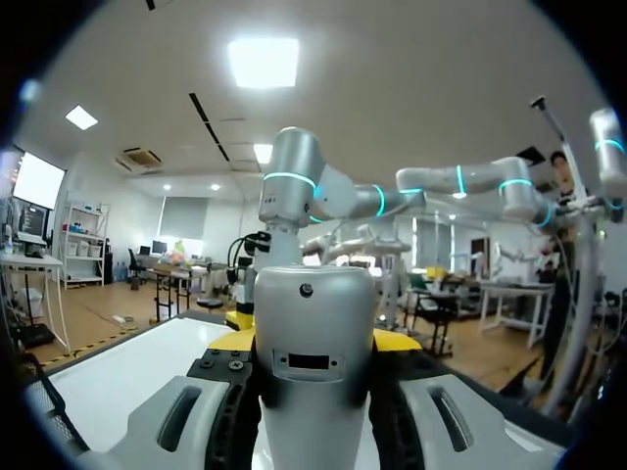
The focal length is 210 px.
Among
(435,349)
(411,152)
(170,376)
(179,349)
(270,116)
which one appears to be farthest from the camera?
(411,152)

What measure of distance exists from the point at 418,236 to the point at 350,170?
2.583 meters

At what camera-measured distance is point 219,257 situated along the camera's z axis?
4.533m

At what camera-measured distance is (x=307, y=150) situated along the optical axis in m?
0.357

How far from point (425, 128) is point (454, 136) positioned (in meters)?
0.453

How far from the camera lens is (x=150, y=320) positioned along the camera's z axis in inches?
67.80

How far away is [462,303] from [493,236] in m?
2.342

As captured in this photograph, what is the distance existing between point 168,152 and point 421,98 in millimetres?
3883

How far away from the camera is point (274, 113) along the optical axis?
211.0 cm

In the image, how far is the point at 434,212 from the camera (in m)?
4.708

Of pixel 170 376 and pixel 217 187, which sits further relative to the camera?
pixel 217 187

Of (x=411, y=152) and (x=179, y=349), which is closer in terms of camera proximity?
(x=179, y=349)

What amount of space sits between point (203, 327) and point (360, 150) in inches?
120.12

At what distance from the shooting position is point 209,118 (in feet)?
6.762

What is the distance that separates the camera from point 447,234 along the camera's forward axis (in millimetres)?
4794

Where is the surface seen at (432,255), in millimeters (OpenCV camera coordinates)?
(2902, 332, 4713)

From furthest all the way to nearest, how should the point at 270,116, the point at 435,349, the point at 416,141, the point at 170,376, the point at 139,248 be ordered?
1. the point at 139,248
2. the point at 416,141
3. the point at 270,116
4. the point at 435,349
5. the point at 170,376

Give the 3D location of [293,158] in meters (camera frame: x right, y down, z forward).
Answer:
(-0.044, -0.149, 0.347)

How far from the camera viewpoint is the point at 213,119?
209.9 cm

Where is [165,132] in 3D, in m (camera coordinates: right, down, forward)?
(-2.270, -1.624, 2.127)

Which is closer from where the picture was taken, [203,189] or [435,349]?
[435,349]

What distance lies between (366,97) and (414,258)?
13.207ft

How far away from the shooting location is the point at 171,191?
170.67 inches
